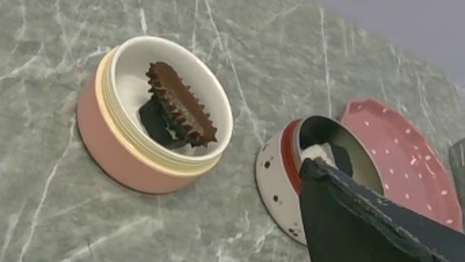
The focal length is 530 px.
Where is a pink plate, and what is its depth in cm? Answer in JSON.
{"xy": [418, 182], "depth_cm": 63.4}
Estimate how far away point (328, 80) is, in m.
0.664
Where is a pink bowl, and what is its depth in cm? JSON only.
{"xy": [110, 154], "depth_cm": 37.4}
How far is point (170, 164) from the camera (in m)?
0.368
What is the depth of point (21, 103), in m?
0.385
